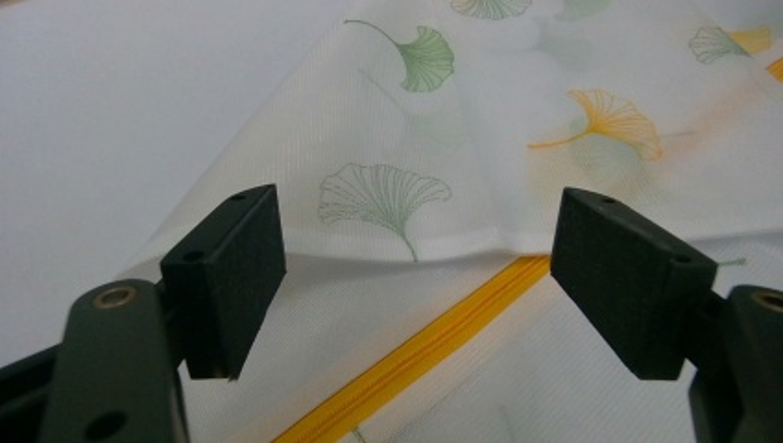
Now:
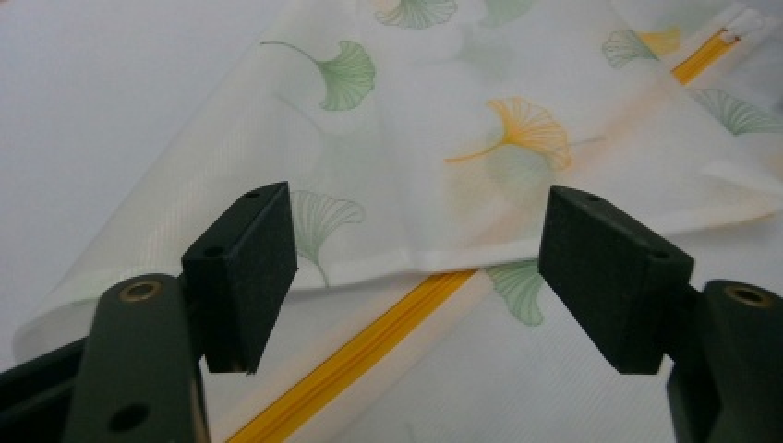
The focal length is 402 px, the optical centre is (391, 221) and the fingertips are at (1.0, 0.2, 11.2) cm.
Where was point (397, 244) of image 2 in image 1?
[485, 223]
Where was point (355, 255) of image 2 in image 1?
[442, 232]
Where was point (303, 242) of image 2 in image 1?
[390, 216]
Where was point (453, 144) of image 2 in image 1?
[536, 131]
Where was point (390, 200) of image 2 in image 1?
[475, 180]
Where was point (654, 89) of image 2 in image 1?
[748, 85]
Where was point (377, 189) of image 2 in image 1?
[462, 169]
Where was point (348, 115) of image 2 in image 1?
[428, 96]
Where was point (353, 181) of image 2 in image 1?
[438, 160]
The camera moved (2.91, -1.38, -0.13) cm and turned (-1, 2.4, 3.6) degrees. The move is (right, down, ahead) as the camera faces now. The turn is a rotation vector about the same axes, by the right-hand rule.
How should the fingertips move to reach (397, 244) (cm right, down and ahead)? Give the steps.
Match in image 1: (485, 223)
Lens distortion: small
Without the rotation = (485, 223) rotated by (1, -2.4, -3.6) degrees = (467, 211)
Shift in x = 467 - 397 = 70 px
Pixels from centre = 467 - 391 = 76 px
Depth = (focal length · move right - pixels from centre · move ahead) / shift = (402 · 2.91 - 76 · (-0.13)) / 70 = (1169.82 - (-9.88)) / 70 = 1179.7 / 70 = 16.9 cm
Right of the camera = (x - centre x) · depth / focal length = (397 - 391) · 16.9 / 402 = 0.3 cm
Down from the camera = (y - centre y) · depth / focal length = (244 - 221) · 16.9 / 402 = 1.0 cm
From the fingertips = (right, down, depth) - fingertips = (0.3, 1.0, 16.9) - (1.0, 0.2, 11.2) = (-0.7, 0.8, 5.7) cm
Between the fingers? no
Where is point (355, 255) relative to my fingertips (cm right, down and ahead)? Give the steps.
Match in image 1: (442, 232)
Lens distortion: small
Without the rotation = (442, 232) rotated by (1, -2.4, -3.6) degrees = (425, 222)
Shift in x = 425 - 355 = 70 px
Pixels from centre = 425 - 391 = 34 px
Depth = (focal length · move right - pixels from centre · move ahead) / shift = (402 · 2.91 - 34 · (-0.13)) / 70 = (1169.82 - (-4.42)) / 70 = 1174.24 / 70 = 16.8 cm
Right of the camera = (x - centre x) · depth / focal length = (355 - 391) · 16.8 / 402 = -1.5 cm
Down from the camera = (y - centre y) · depth / focal length = (255 - 221) · 16.8 / 402 = 1.4 cm
From the fingertips = (right, down, depth) - fingertips = (-1.5, 1.4, 16.8) - (1.0, 0.2, 11.2) = (-2.5, 1.2, 5.6) cm
Between the fingers? no
